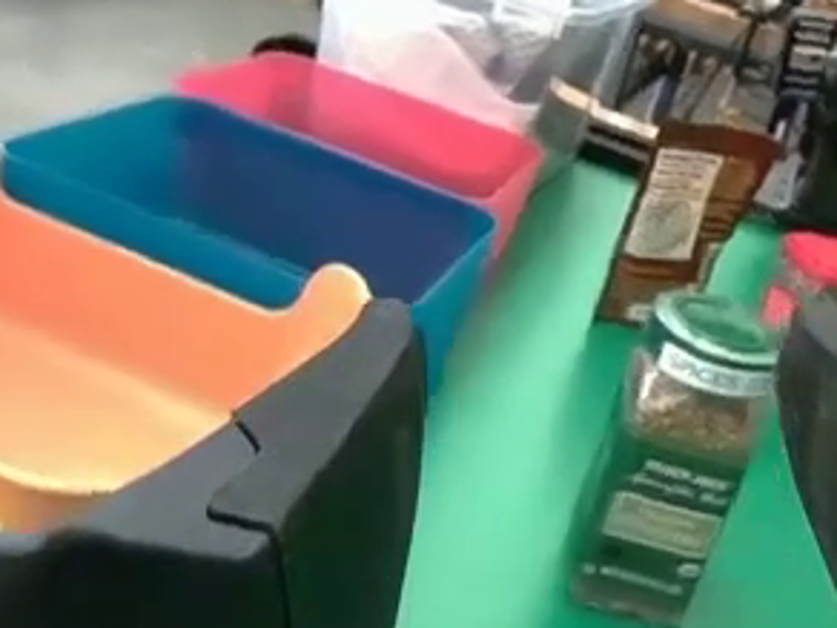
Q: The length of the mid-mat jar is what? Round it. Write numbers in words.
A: eleven centimetres
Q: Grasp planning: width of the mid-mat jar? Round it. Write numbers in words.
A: four centimetres
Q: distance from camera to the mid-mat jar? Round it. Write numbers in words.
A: twenty-nine centimetres
